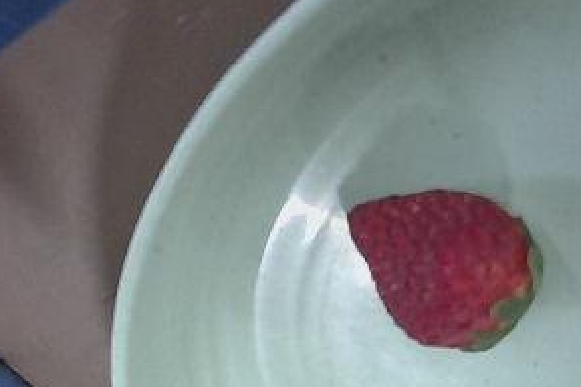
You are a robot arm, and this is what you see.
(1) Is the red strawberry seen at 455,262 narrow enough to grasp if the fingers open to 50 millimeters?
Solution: Yes
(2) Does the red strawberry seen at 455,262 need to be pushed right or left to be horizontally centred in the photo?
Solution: left
